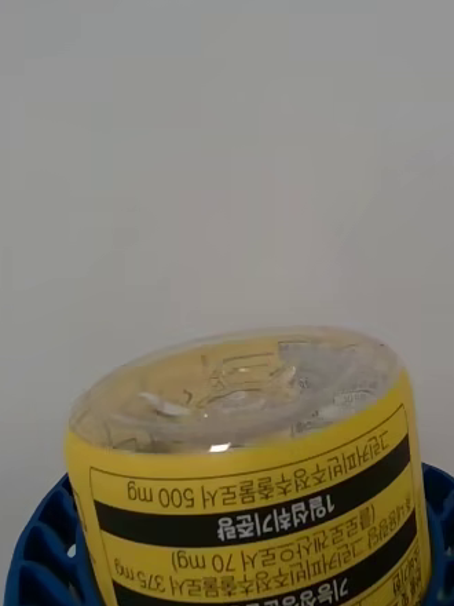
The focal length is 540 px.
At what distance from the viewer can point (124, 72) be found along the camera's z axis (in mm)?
220

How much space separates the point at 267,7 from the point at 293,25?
0.013m

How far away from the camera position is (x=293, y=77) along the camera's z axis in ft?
0.673

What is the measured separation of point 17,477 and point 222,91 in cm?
21.2

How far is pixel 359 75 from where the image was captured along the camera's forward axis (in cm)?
19.9

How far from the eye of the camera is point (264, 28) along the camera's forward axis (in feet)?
0.679

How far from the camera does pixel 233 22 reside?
20.9 centimetres

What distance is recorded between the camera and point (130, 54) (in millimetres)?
219

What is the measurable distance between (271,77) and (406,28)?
5.3cm

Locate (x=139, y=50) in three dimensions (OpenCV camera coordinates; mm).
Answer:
(-36, -103, 218)

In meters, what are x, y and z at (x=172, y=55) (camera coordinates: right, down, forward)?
(-0.022, -0.100, 0.216)

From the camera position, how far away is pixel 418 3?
7.55 inches

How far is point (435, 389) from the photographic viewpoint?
0.712 feet

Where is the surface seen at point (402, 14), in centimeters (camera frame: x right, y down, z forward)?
(6.5, -10.8, 19.3)

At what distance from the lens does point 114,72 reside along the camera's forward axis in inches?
8.71

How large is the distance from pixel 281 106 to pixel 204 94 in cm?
3.2
